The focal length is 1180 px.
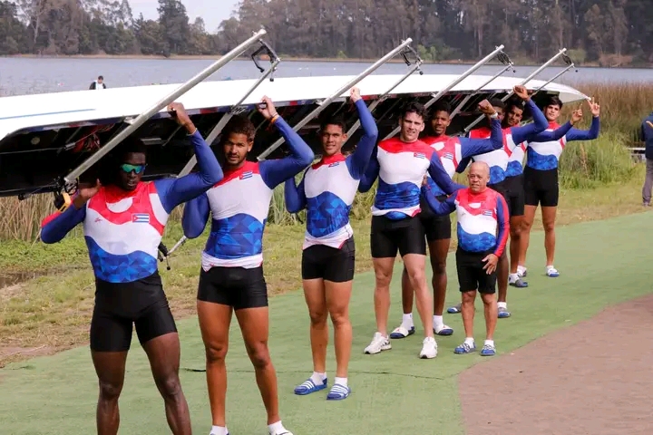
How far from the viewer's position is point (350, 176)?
7.78m

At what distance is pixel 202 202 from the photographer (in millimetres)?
6844

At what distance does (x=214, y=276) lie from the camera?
22.2 ft

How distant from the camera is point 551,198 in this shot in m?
11.9

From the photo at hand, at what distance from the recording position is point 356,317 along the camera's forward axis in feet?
34.6

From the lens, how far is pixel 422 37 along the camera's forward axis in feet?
200

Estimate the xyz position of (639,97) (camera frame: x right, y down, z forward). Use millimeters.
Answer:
(7524, -2885, 28250)

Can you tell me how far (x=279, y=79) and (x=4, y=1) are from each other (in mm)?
48259

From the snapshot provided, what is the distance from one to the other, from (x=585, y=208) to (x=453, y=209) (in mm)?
10113

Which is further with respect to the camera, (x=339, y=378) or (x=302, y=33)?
(x=302, y=33)

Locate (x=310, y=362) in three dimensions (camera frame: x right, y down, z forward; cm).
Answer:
(-12, 108, 873)

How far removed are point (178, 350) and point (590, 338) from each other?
13.2 ft

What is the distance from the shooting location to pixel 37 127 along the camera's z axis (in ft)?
19.4

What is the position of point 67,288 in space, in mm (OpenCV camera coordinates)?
(-2761, 759, 12547)

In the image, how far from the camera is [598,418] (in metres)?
6.93

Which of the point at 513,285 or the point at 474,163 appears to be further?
the point at 513,285

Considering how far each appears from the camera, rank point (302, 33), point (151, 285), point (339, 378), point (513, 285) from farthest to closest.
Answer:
point (302, 33)
point (513, 285)
point (339, 378)
point (151, 285)

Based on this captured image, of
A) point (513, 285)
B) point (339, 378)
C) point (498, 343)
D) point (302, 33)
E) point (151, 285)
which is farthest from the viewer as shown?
point (302, 33)

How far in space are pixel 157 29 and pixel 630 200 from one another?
37987mm

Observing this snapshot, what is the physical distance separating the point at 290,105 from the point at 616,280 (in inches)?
214

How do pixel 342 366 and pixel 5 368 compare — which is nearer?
pixel 342 366

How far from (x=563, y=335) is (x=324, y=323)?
2.37 m

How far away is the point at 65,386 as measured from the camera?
330 inches
